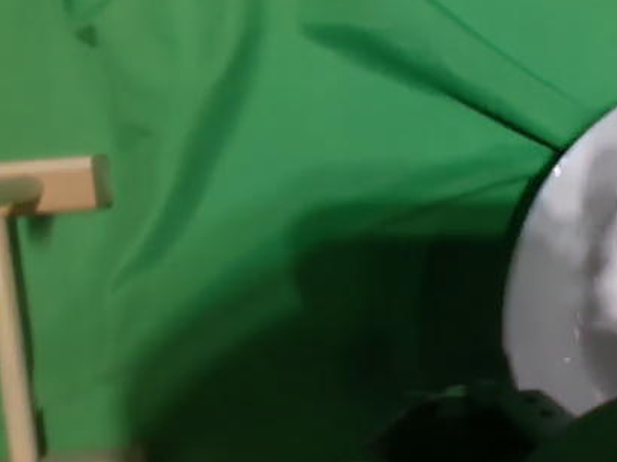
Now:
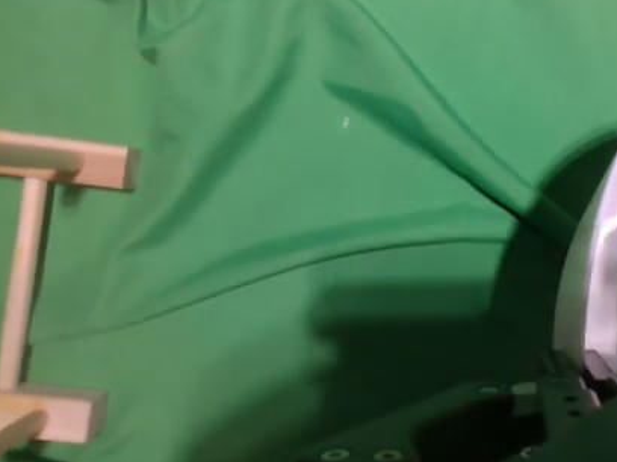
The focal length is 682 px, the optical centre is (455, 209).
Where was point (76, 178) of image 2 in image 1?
[39, 207]
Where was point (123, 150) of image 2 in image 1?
[85, 160]
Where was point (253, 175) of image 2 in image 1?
[248, 156]
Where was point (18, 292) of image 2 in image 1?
[8, 353]
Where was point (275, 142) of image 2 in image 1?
[265, 111]
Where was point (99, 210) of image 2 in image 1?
[76, 236]
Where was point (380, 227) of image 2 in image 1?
[409, 184]
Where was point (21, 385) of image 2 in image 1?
[43, 460]
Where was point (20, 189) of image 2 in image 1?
out of view
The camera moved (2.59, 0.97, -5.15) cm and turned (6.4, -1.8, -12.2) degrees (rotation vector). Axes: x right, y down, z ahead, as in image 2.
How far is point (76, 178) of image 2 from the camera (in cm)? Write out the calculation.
Same point in image 1: (39, 207)
Lens distortion: small
With the camera's turn undone = (39, 207) rotated by (-6.4, 1.8, 12.2) degrees = (70, 198)
Parallax in y = 198 − 178 = 20 px
Pixels from centre = 198 − 209 = -11 px
Depth = (focal length × move down − pixels from centre × move ahead) / parallax = (682 × 0.97 − (-11) × (-5.15)) / 20 = (661.54 − 56.65) / 20 = 604.89 / 20 = 30.2 cm
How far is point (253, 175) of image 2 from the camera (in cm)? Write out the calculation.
Same point in image 1: (248, 156)
Lens distortion: small
With the camera's turn undone = (248, 156) rotated by (-6.4, 1.8, 12.2) degrees = (280, 192)
Parallax in x = 280 − 253 = 27 px
Pixels from centre = 280 − 455 = -175 px
Depth = (focal length × move right − pixels from centre × move ahead) / parallax = (682 × 2.59 − (-175) × (-5.15)) / 27 = (1766.38 − 901.25) / 27 = 865.13 / 27 = 32.0 cm
